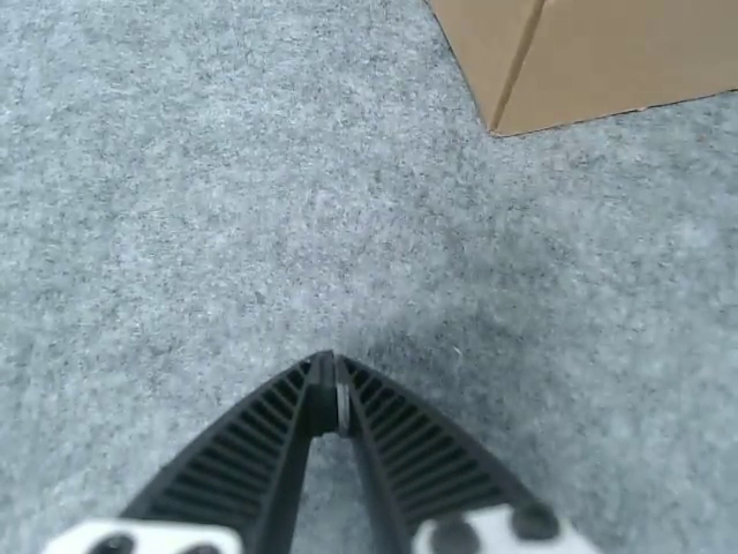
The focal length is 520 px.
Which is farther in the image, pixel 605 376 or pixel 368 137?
pixel 368 137

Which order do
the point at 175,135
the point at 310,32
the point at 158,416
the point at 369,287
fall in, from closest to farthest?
1. the point at 158,416
2. the point at 369,287
3. the point at 175,135
4. the point at 310,32

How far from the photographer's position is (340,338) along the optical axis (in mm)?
174

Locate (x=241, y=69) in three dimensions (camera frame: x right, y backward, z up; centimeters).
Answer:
(-5.3, -22.0, 8.7)

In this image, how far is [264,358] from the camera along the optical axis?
0.560 feet

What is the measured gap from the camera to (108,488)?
152 millimetres

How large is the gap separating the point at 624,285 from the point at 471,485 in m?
0.130

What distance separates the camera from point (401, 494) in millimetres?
84

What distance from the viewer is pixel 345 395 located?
4.56 inches

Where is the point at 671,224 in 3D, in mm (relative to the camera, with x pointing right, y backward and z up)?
(115, -198, 20)

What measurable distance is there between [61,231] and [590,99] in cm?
20.9

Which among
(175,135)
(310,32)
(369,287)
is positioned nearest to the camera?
(369,287)

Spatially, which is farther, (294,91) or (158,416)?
(294,91)

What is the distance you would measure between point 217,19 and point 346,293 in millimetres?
142

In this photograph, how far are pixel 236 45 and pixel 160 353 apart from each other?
137 millimetres

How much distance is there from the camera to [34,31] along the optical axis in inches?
8.81

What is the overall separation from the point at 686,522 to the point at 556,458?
0.042 m

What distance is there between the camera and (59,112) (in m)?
0.206

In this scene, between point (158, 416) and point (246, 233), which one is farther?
point (246, 233)

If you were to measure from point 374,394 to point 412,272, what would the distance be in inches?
2.93

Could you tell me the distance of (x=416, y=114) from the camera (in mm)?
214

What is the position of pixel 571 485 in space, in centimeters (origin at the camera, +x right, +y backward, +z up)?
(6.2, -15.9, -6.3)

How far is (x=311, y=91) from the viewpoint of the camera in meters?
0.217
